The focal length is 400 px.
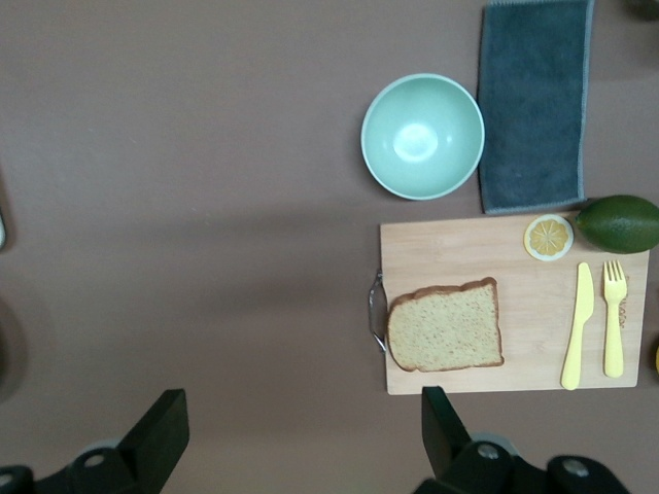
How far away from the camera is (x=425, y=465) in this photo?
0.576 meters

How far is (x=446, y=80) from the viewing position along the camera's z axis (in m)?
0.429

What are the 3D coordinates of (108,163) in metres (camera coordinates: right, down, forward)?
(-0.288, -0.110, 0.510)

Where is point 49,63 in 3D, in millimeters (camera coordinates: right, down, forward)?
(-349, -230, 489)

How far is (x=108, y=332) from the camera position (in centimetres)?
56.0

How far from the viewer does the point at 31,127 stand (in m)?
0.506

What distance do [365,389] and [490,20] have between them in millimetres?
488

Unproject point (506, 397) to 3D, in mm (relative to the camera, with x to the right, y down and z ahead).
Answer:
(239, 205, 542)

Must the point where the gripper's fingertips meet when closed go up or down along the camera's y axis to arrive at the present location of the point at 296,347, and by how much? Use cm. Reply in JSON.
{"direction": "down", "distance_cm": 7.6}

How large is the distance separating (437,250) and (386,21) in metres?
0.279

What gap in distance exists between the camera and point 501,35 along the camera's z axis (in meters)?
0.450

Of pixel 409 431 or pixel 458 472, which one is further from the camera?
pixel 409 431

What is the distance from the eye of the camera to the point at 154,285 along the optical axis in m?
0.541

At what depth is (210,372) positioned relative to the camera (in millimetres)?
563

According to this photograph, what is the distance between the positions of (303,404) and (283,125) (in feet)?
1.257

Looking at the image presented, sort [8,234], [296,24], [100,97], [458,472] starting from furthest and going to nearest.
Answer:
[8,234] → [100,97] → [296,24] → [458,472]

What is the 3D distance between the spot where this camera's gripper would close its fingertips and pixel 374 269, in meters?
0.365

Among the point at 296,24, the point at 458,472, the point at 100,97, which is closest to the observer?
the point at 458,472

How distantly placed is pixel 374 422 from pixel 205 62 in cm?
52.7

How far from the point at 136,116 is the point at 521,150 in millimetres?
477

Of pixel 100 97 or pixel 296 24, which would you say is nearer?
pixel 296 24

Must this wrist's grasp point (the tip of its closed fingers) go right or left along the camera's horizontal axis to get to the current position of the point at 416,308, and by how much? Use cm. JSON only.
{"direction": "right", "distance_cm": 11.8}

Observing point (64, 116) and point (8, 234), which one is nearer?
point (64, 116)

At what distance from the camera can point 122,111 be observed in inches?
19.52

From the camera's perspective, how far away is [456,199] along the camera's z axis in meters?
0.499

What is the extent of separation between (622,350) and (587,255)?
0.460ft

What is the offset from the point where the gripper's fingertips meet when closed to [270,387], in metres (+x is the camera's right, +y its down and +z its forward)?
(-0.076, 0.137, 0.400)
